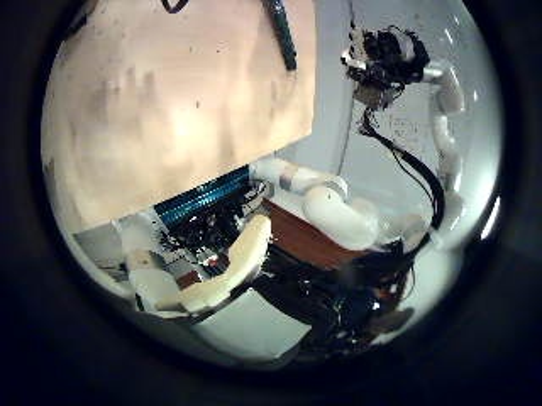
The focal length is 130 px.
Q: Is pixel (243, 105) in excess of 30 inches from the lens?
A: No.
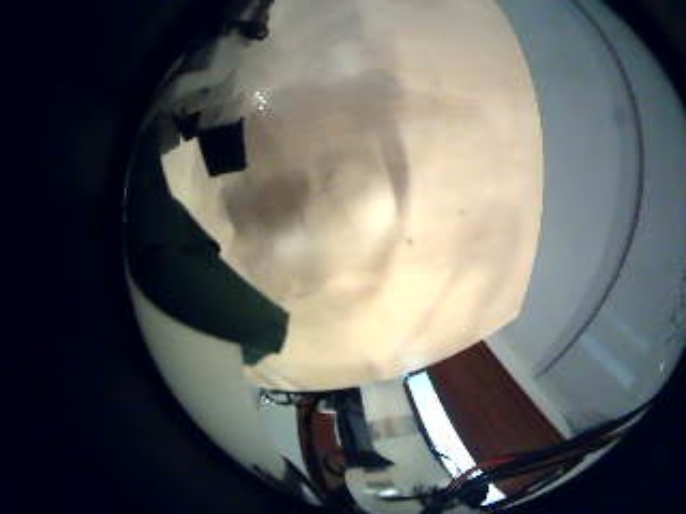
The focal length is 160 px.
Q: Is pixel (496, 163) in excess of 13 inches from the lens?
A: No.
